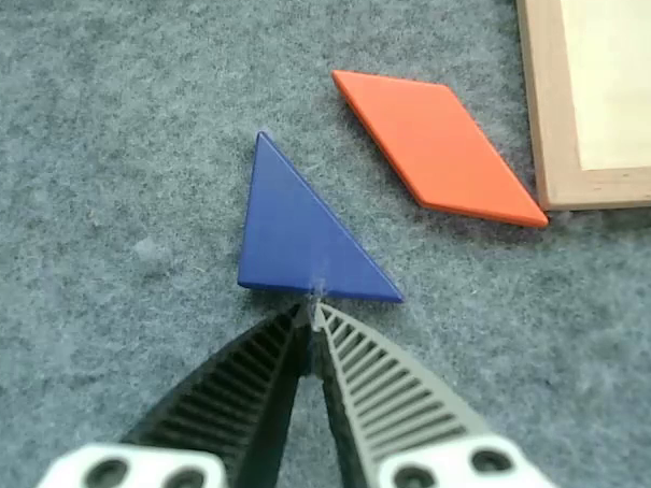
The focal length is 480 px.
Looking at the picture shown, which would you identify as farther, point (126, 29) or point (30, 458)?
point (126, 29)

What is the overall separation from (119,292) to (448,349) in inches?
3.83

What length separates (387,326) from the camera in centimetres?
13.7

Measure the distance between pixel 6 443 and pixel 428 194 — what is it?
0.141 meters

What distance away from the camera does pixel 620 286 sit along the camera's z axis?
13.2 cm

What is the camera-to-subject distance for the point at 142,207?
0.151 meters

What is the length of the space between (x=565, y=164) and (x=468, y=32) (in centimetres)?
5.1

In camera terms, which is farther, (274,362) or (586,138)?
(586,138)

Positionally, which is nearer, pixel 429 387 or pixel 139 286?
pixel 429 387

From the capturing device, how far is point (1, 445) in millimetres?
142

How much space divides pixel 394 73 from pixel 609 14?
0.211ft

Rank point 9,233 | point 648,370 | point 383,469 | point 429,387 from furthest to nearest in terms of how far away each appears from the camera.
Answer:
point 9,233 > point 648,370 > point 429,387 > point 383,469

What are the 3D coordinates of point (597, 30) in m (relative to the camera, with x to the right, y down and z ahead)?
(0.079, -0.062, 0.141)

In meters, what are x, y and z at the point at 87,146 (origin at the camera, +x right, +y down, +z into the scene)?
(-0.076, -0.031, 0.156)

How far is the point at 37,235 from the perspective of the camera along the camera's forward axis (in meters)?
0.153

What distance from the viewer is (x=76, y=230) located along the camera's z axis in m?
0.152

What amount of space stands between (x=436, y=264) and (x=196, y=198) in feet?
0.246

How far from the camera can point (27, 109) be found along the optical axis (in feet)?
0.528

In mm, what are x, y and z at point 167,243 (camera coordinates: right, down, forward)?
(-48, 0, 148)

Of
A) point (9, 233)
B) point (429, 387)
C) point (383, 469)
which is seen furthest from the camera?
point (9, 233)

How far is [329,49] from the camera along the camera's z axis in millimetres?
152

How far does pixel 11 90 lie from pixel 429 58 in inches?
5.42

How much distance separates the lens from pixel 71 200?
0.154 metres
